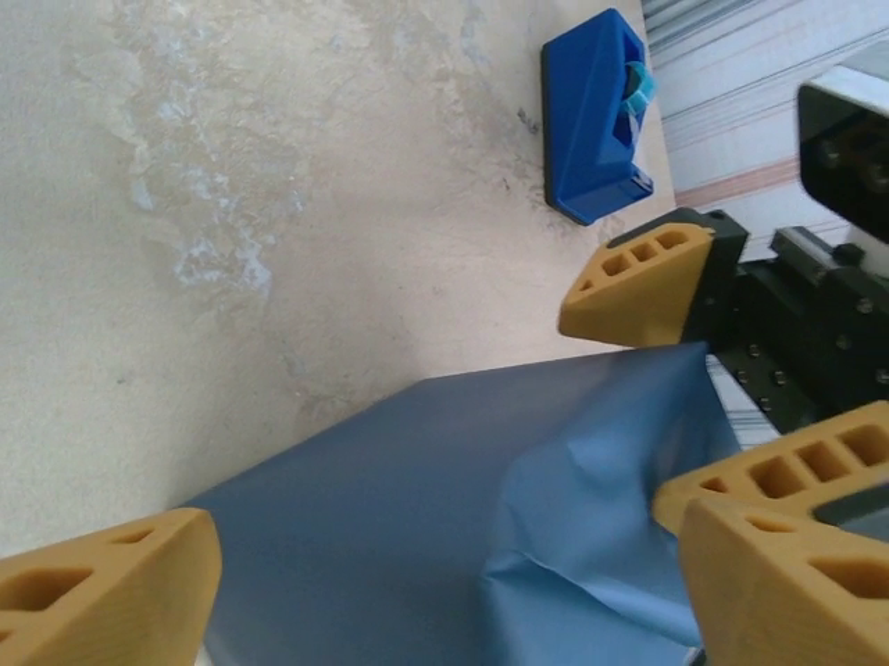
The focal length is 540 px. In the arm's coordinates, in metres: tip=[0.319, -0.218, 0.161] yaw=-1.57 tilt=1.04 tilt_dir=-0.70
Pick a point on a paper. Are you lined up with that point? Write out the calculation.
Paper: at (459, 512)
Going straight down, the gripper lands at: (134, 499)
Gap right in the picture ~ 0.021 m
Gap up in the picture ~ 0.001 m
Picture right, in the arm's axes = (cos(yaw), sin(yaw)) = (cos(-1.57), sin(-1.57)) = (0.001, -1.000)
Picture up, in the arm's axes = (-sin(yaw), cos(yaw)) = (1.000, 0.001)
Move = gap right * picture right + gap up * picture up = 0.021 * (0.001, -1.000) + 0.001 * (1.000, 0.001) = (0.001, -0.021) m
New position = tip + move = (0.319, -0.218) + (0.001, -0.021) = (0.320, -0.239) m
Distance to move = sqrt(0.001**2 + (-0.021)**2) = 0.021 m
Lined up (within 0.02 m)? 0.021 >= 0.02, so no
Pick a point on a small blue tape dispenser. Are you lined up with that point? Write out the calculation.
Small blue tape dispenser: at (597, 111)
Going straight down, the gripper lands at: (134, 499)
Gap right in the picture ~ 0.267 m
Gap up in the picture ~ 0.280 m
Picture right, in the arm's axes = (cos(yaw), sin(yaw)) = (cos(-1.57), sin(-1.57)) = (0.001, -1.000)
Picture up, in the arm's axes = (-sin(yaw), cos(yaw)) = (1.000, 0.001)
Move = gap right * picture right + gap up * picture up = 0.267 * (0.001, -1.000) + 0.280 * (1.000, 0.001) = (0.280, -0.267) m
New position = tip + move = (0.319, -0.218) + (0.280, -0.267) = (0.599, -0.485) m
Distance to move = sqrt(0.280**2 + (-0.267)**2) = 0.387 m
Lined up (within 0.02 m)? 0.387 >= 0.02, so no
